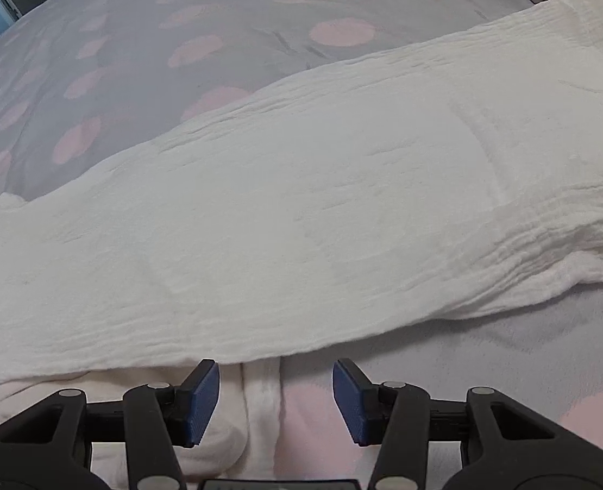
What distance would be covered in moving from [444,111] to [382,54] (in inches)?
3.57

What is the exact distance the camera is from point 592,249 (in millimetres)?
215

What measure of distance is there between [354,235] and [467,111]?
15.7 centimetres

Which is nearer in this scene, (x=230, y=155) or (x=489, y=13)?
(x=230, y=155)

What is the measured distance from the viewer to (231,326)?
219 mm

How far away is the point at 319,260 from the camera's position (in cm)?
24.5

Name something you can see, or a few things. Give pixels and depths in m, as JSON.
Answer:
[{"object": "bed", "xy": [167, 18], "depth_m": 0.546}, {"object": "white garment", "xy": [304, 213], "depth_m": 0.268}]

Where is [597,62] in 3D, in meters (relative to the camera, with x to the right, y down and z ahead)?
(0.314, -0.200, 0.315)

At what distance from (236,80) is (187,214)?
0.188 meters

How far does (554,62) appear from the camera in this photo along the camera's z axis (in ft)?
1.057

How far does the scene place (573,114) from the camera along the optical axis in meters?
0.286

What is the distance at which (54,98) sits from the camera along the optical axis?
1.655 ft

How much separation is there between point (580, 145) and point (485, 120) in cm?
8.4

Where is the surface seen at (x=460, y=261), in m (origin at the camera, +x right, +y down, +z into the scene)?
(0.089, 0.008, 0.216)

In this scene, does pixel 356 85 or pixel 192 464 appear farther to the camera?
pixel 356 85

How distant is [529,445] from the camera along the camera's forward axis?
0.064m

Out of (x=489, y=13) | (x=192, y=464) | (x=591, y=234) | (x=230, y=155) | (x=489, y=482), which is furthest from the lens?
(x=489, y=13)

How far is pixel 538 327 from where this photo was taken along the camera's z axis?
8.28 inches
